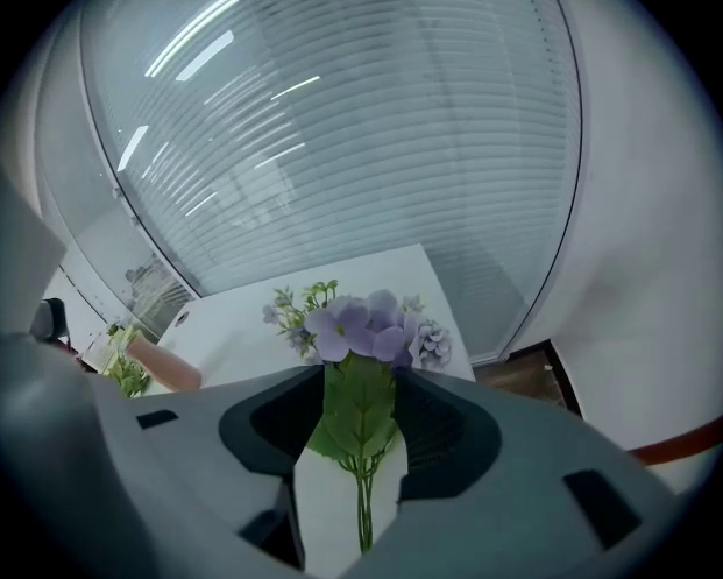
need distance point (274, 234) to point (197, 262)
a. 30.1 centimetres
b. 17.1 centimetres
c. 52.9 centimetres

a

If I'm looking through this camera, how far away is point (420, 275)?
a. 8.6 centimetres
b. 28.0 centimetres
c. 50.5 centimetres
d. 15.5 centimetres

b

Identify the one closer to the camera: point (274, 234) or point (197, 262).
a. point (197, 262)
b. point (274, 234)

b

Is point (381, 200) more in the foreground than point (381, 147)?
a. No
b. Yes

a

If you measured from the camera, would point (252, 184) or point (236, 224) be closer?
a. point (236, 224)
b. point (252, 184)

b

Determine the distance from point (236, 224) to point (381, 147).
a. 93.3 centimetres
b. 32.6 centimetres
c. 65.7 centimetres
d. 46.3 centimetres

b

